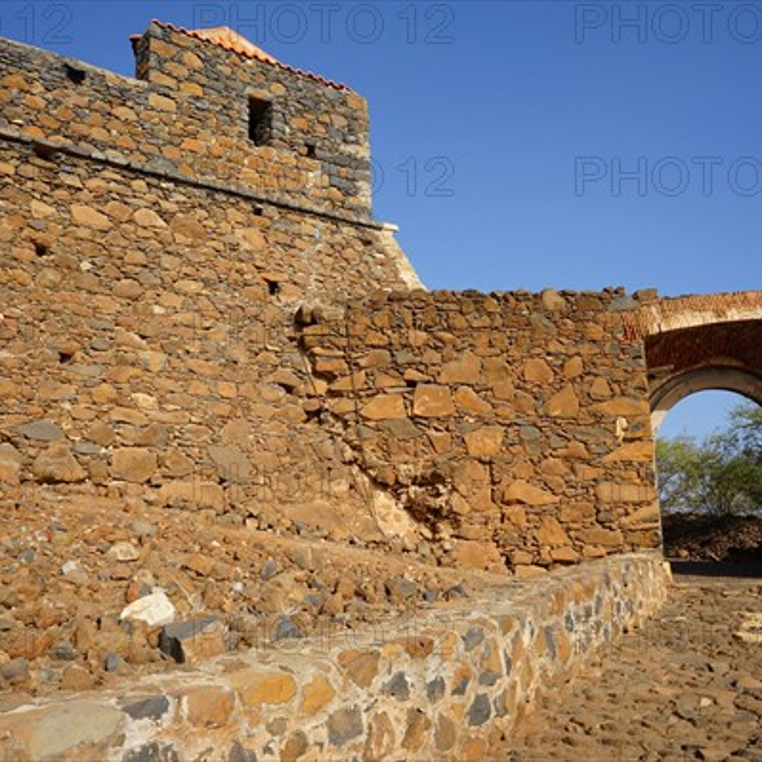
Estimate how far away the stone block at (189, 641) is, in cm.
332.4
